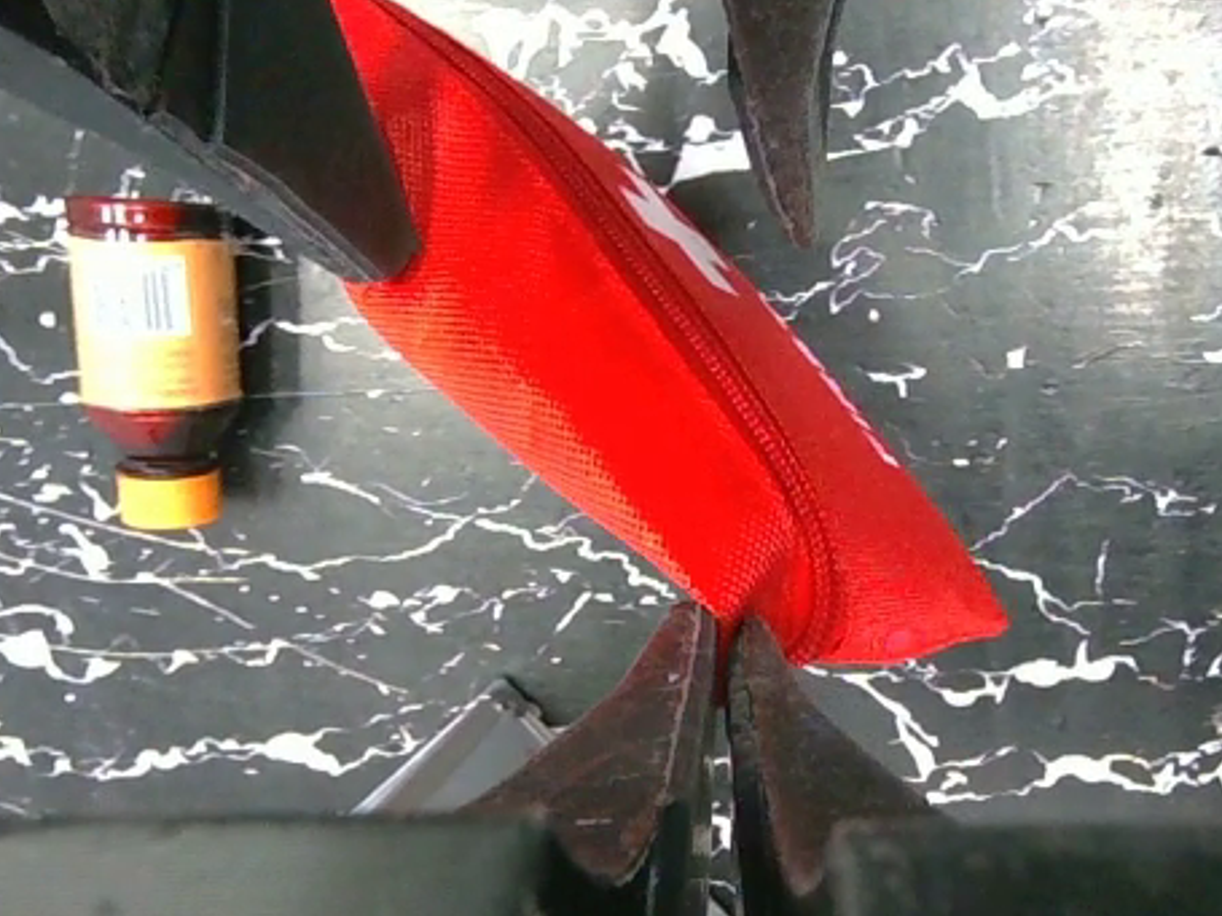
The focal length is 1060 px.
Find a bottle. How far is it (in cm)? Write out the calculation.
Position in the image: (149, 261)
Edge pixels: (145, 199), (174, 530)
Apparent span = √((174 − 145)² + (530 − 199)²) = 332 px
True span ≈ 9.9 cm
Distance = focal length × true span ÷ apparent span = 1060 × 9.9 ÷ 332 = 31.6 cm
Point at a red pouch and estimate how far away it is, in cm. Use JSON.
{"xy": [568, 307], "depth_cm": 16.4}
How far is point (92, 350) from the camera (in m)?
0.301
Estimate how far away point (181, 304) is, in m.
0.302
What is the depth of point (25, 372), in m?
0.354
